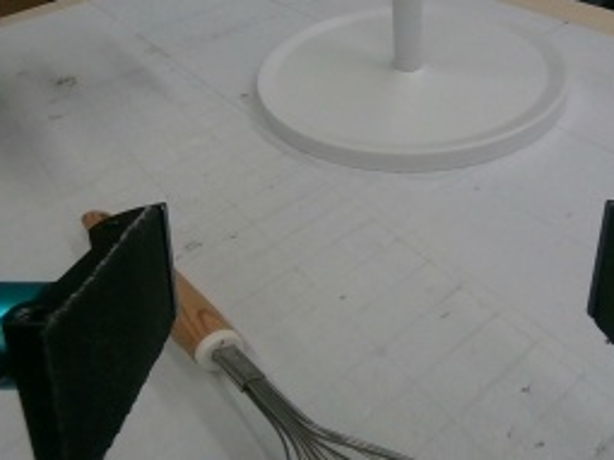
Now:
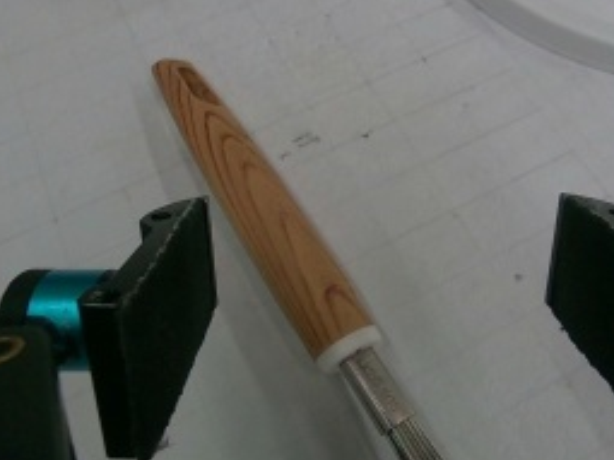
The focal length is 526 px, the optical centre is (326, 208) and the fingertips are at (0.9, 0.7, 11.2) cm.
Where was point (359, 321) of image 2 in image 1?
[221, 326]
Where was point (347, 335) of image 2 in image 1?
[212, 333]
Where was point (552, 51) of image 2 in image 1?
[355, 167]
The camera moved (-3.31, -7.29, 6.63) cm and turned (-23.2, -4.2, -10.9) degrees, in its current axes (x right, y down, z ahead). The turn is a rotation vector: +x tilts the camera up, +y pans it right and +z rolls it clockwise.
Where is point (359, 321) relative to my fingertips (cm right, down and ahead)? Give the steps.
In image 1: (221, 326)
Lens distortion: small
Corrected for the turn = (221, 326) rotated by (23.2, 4.2, 10.9) degrees = (261, 93)
Shift in y = 93 - 321 = -228 px
Pixels from centre = 93 - 208 = -115 px
Depth = (focal length * move down - pixels from centre * move ahead) / shift = (526 * (-7.29) - (-115) * 6.63) / (-228) = (-3834.54 - (-762.45)) / (-228) = -3072.09 / (-228) = 13.5 cm
Right of the camera = (x - centre x) * depth / focal length = (359 - 326) * 13.5 / 526 = 0.8 cm
Down from the camera = (y - centre y) * depth / focal length = (321 - 208) * 13.5 / 526 = 2.9 cm
From the fingertips = (right, down, depth) - fingertips = (0.8, 2.9, 13.5) - (0.9, 0.7, 11.2) = (-0.1, 2.2, 2.3) cm
If I closed now, would that point be between the fingertips? no
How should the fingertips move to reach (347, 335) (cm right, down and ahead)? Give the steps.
In image 1: (212, 333)
Lens distortion: small
Corrected for the turn = (212, 333) rotated by (23.2, 4.2, 10.9) degrees = (252, 98)
Shift in y = 98 - 335 = -237 px
Pixels from centre = 98 - 208 = -110 px
Depth = (focal length * move down - pixels from centre * move ahead) / shift = (526 * (-7.29) - (-110) * 6.63) / (-237) = (-3834.54 - (-729.3)) / (-237) = -3105.24 / (-237) = 13.1 cm
Right of the camera = (x - centre x) * depth / focal length = (347 - 326) * 13.1 / 526 = 0.5 cm
Down from the camera = (y - centre y) * depth / focal length = (335 - 208) * 13.1 / 526 = 3.2 cm
From the fingertips = (right, down, depth) - fingertips = (0.5, 3.2, 13.1) - (0.9, 0.7, 11.2) = (-0.4, 2.5, 1.9) cm
If I closed now, would that point be between the fingertips? no
